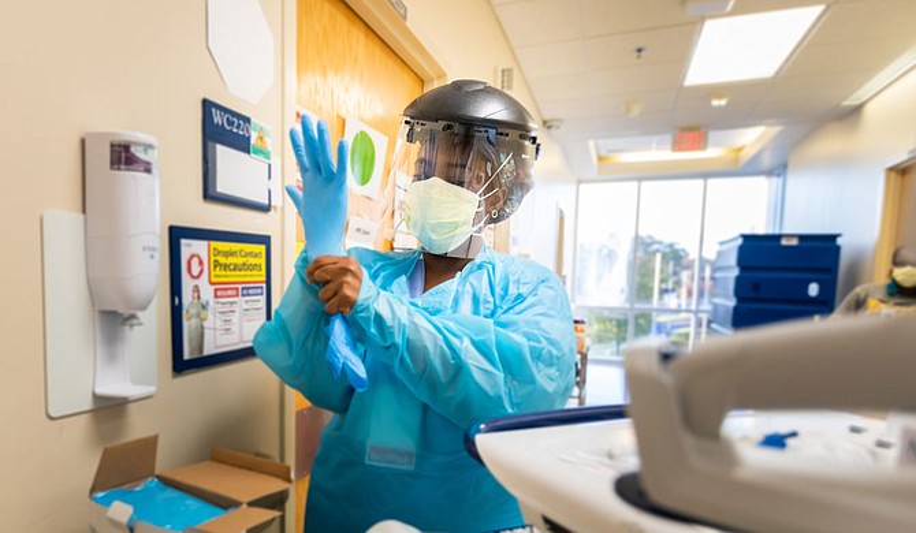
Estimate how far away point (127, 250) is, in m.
0.57
